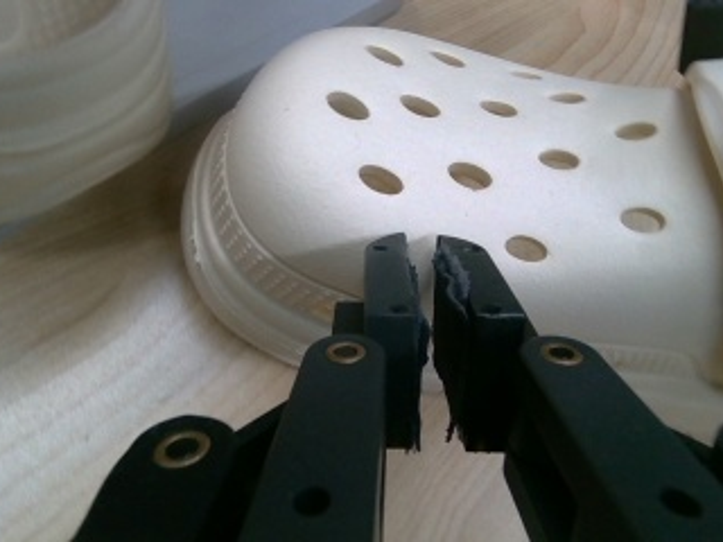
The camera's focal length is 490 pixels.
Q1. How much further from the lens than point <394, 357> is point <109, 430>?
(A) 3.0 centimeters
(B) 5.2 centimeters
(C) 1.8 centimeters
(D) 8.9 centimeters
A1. B

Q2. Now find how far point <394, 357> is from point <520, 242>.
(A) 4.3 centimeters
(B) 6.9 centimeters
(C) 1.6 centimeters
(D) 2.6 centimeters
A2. A

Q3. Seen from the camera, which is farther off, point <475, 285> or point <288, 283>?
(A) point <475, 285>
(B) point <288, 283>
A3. B

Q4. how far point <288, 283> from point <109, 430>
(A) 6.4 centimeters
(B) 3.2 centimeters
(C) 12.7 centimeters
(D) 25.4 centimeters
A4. A

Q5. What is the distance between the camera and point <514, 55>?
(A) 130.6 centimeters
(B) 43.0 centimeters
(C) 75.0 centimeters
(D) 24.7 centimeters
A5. D

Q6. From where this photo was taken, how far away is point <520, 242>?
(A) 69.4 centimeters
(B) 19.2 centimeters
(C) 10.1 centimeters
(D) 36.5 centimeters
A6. C

